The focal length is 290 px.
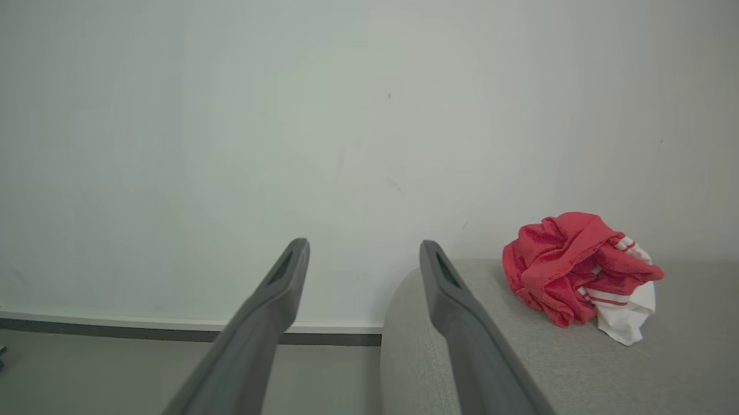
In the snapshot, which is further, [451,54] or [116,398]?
[116,398]

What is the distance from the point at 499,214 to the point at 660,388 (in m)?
0.400

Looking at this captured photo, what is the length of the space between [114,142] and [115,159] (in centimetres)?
3.4

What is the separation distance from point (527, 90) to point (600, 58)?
0.137 metres

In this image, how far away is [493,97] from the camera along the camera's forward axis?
1.632 ft

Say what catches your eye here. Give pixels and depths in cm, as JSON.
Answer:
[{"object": "seat", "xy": [578, 369], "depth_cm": 25.9}]

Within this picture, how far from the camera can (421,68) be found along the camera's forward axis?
478 mm

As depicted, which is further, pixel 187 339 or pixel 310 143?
pixel 187 339

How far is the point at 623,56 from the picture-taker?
18.50 inches

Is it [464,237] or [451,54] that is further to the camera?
[464,237]

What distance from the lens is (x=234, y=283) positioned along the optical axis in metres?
0.648

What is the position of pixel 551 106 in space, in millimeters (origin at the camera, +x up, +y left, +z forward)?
(223, -335, 505)

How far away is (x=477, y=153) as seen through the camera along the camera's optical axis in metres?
0.537

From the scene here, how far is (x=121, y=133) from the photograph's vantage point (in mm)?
508

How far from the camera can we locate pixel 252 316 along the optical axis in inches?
2.92

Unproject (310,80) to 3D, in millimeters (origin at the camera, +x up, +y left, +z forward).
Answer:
(255, 99, 482)

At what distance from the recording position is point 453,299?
79 mm

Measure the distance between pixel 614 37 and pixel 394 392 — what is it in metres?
0.681
